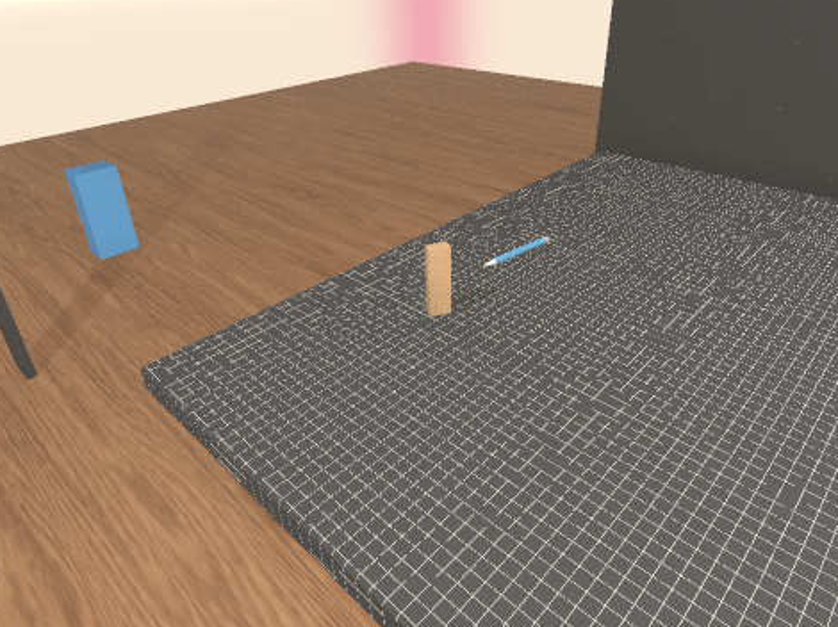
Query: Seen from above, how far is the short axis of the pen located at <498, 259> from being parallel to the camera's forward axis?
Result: 38 degrees
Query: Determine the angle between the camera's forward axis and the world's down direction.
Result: 57 degrees
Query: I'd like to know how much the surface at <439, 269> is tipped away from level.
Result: 90 degrees
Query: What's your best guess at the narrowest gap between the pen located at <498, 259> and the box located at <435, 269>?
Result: 3.8 in
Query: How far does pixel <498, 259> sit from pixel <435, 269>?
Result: 5.8 in
